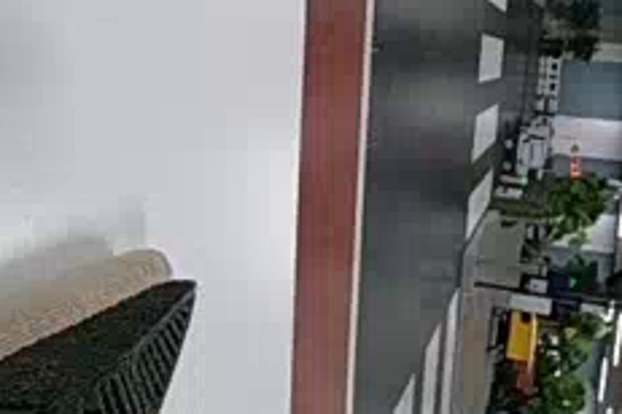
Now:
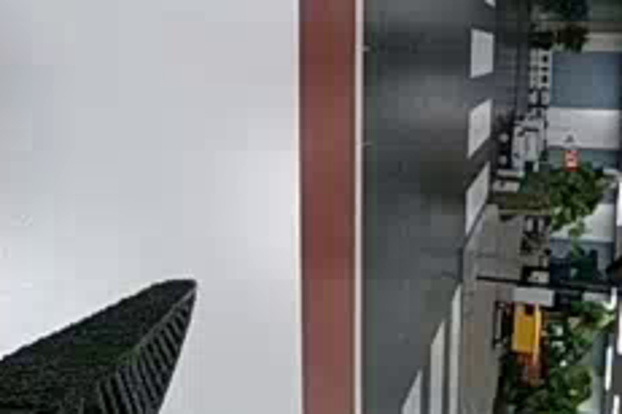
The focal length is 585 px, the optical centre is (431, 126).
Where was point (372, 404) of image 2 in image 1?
[364, 406]
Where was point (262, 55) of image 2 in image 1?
[265, 64]
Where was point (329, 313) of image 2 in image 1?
[325, 313]
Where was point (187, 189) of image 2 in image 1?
[178, 204]
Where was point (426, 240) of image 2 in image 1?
[426, 244]
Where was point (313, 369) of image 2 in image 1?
[306, 369]
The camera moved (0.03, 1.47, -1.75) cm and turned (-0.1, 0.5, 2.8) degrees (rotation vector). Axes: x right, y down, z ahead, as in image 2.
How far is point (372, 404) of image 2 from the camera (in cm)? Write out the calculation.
In image 1: (364, 406)
Lens distortion: small
With the camera's turn undone = (364, 406) rotated by (0.1, -0.5, -2.8) degrees = (373, 408)
Parallax in y = 408 - 404 = 4 px, too small to triangulate
Depth ≈ 375.6 cm
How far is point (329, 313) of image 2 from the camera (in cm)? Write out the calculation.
In image 1: (325, 313)
Lens distortion: small
With the camera's turn undone = (325, 313) rotated by (0.1, -0.5, -2.8) degrees = (329, 317)
Parallax in y = 317 - 313 = 4 px, too small to triangulate
Depth ≈ 300.7 cm
